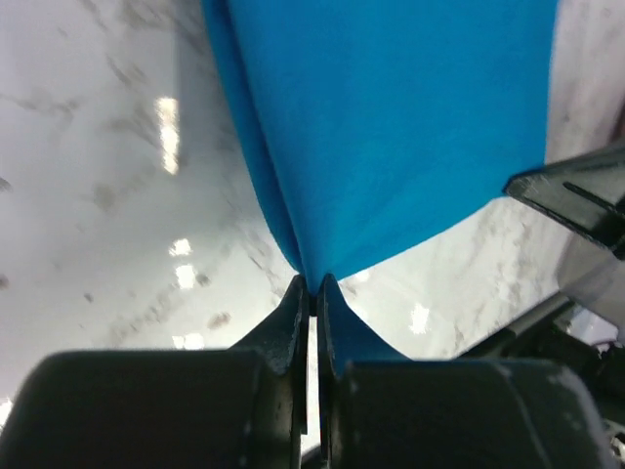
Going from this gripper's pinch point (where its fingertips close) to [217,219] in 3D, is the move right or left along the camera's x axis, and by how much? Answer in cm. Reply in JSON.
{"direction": "left", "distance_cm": 4.1}

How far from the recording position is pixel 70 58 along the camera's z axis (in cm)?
11.4

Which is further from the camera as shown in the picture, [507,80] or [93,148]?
[507,80]

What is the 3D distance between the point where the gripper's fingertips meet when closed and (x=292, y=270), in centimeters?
5.3

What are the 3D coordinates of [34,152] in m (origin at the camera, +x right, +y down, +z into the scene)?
(-0.087, -0.026, 0.117)

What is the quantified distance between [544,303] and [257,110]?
0.493 meters

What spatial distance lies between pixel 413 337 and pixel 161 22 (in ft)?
0.891

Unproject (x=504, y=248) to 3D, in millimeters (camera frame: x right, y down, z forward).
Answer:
(174, 12, 355)

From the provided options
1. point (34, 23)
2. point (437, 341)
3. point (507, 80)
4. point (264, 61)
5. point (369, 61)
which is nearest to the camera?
point (34, 23)

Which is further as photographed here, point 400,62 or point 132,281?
point 400,62

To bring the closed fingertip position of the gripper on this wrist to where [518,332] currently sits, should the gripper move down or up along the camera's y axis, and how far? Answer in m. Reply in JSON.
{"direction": "down", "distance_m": 0.100}

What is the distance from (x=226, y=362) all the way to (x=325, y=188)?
0.143 meters

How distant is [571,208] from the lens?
0.260 meters

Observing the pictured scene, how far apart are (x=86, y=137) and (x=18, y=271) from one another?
5.0cm

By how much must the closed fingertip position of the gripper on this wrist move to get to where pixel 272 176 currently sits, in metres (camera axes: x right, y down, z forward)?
(-0.017, -0.043, 0.010)

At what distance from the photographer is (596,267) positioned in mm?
443

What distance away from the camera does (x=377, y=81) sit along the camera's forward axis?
0.595 feet

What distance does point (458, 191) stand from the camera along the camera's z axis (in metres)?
0.238

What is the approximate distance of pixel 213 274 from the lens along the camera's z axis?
0.565ft

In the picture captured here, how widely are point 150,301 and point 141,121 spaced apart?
2.85 inches

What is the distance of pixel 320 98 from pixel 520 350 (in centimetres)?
45.2

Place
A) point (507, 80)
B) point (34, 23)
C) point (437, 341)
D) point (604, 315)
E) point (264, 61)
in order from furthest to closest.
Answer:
1. point (604, 315)
2. point (437, 341)
3. point (507, 80)
4. point (264, 61)
5. point (34, 23)

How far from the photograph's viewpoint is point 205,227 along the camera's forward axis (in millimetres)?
161

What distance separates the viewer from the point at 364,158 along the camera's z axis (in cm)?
18.6

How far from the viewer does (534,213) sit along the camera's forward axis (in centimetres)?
37.0

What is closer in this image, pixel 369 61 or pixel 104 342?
pixel 104 342

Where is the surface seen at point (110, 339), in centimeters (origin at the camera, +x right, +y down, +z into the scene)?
(-8.4, 4.2, 15.3)
